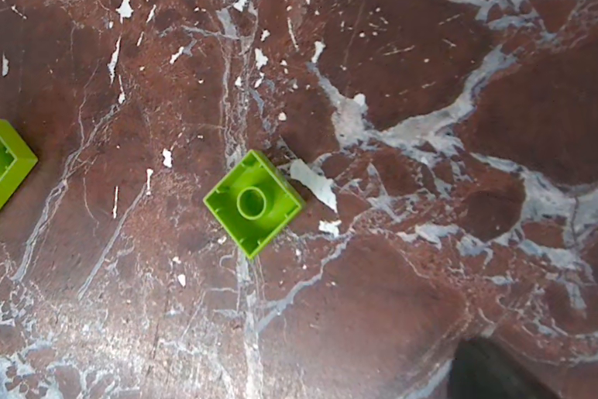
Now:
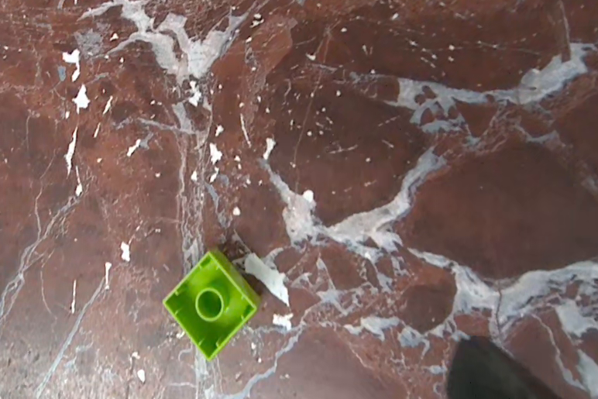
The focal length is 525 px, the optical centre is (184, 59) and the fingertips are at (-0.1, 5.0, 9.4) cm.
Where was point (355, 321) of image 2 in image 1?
[409, 229]
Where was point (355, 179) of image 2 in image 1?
[412, 81]
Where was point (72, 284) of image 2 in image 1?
[114, 190]
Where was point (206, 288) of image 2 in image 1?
[248, 187]
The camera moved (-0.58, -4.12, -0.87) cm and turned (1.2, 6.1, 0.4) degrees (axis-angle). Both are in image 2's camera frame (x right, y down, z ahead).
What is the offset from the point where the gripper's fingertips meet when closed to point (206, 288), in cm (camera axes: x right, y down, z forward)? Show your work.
Same point in image 1: (248, 187)
Lens distortion: small, but non-square pixels can throw off triangulation
Depth by eye ≈ 24.2 cm
Right of the camera ≈ 1.0 cm
Down from the camera ≈ 9.9 cm
From the fingertips = (right, down, depth) - fingertips = (1.0, 9.9, 24.2) - (-0.1, 5.0, 9.4) = (1.1, 4.9, 14.8) cm
Would closing now pinch that exact spot? no
